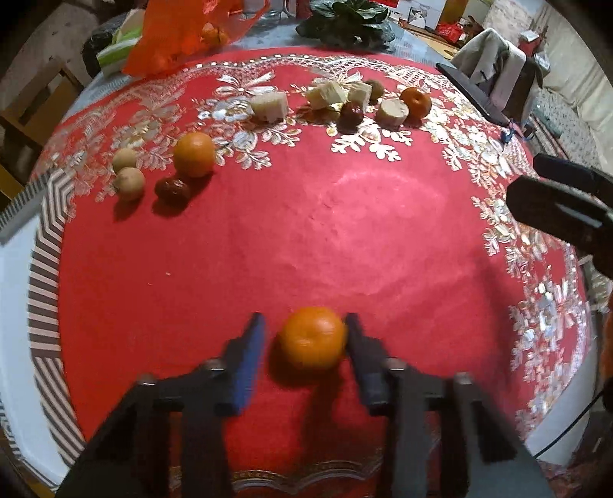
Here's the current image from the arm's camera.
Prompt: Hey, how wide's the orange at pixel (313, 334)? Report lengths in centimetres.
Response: 3.2

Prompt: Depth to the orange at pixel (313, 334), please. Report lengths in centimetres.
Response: 10.2

